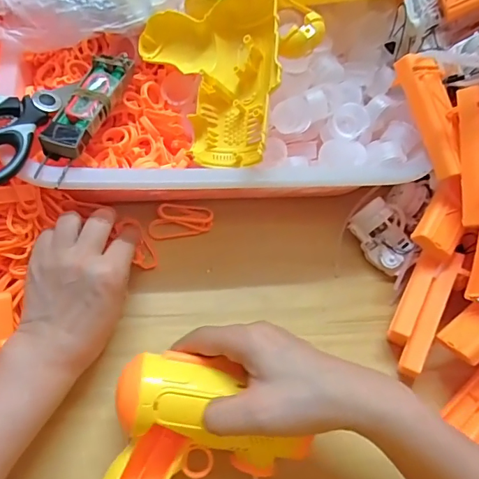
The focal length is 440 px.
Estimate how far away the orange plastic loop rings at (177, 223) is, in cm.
41.7
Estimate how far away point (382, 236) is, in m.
0.396
